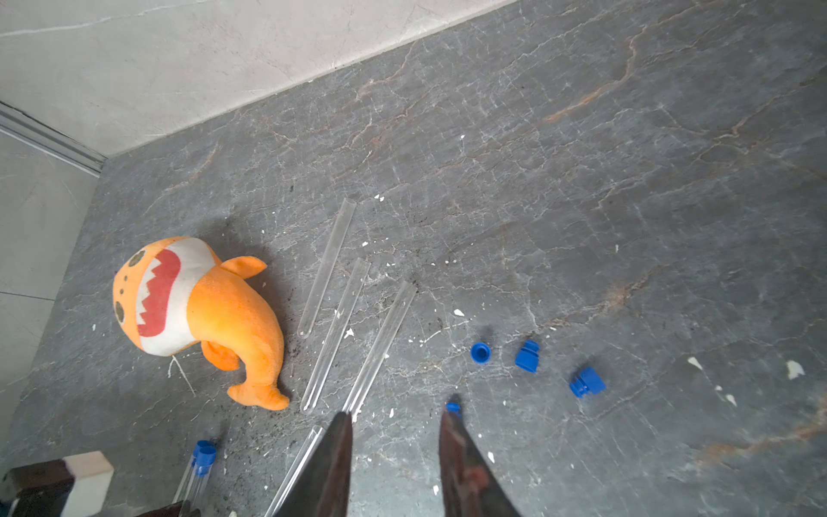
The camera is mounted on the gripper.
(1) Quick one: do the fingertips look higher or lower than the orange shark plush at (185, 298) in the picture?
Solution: The fingertips are lower in the picture.
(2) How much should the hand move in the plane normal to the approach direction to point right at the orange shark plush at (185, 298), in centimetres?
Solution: The gripper should go 20.9 centimetres to the left and 7.0 centimetres down.
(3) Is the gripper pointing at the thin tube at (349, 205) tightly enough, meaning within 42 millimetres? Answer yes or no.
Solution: No.
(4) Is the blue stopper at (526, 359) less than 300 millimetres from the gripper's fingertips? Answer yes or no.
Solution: Yes.
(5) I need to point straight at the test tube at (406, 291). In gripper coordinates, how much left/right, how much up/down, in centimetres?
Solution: The in-plane displacement from the gripper axis to the test tube at (406, 291) amounts to 0.5 centimetres to the right and 6.1 centimetres down.
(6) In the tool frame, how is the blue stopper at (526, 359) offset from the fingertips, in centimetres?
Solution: Using the gripper's own axes, the move from the fingertips to the blue stopper at (526, 359) is 9.5 centimetres to the right, 7.3 centimetres down and 10.1 centimetres forward.
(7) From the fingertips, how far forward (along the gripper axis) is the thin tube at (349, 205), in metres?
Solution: 0.263 metres more.
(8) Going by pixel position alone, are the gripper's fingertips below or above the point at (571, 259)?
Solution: In the photo, the gripper's fingertips are below the point at (571, 259).
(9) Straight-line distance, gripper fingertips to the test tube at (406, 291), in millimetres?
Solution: Roughly 180 millimetres.
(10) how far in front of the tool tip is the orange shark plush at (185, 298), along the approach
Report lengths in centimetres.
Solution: It's 17.1 centimetres.
